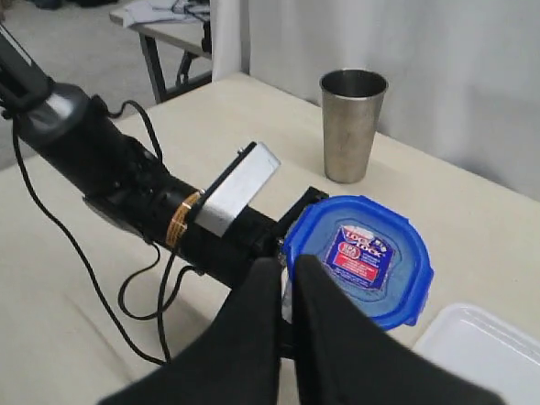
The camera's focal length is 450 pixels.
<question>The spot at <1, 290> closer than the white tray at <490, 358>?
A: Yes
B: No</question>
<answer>B</answer>
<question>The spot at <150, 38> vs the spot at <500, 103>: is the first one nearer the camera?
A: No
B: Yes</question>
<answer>A</answer>
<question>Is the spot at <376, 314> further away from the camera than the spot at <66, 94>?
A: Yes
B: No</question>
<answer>B</answer>
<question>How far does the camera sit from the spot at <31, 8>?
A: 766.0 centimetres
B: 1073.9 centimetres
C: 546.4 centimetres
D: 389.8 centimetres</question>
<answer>D</answer>
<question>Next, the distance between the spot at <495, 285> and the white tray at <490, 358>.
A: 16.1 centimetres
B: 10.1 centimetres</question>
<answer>B</answer>
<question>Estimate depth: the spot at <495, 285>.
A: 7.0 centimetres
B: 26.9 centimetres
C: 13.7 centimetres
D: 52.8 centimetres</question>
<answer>D</answer>
